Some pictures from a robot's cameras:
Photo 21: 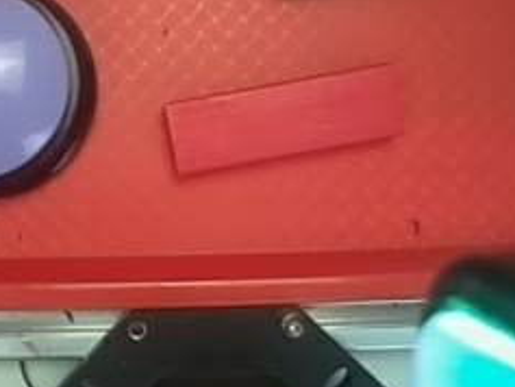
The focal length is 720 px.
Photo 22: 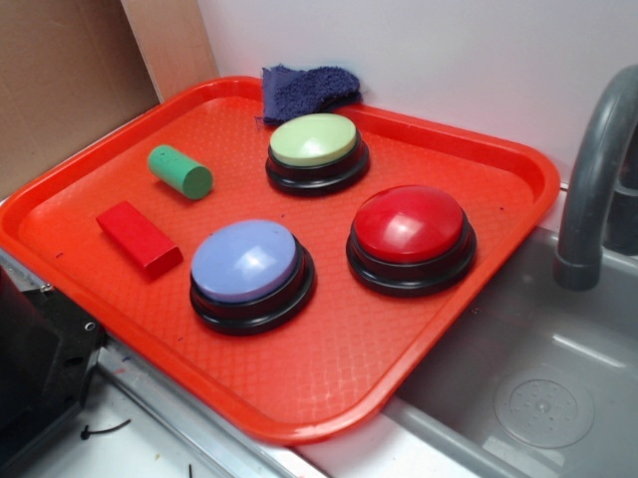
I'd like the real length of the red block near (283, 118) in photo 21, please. 0.093 m
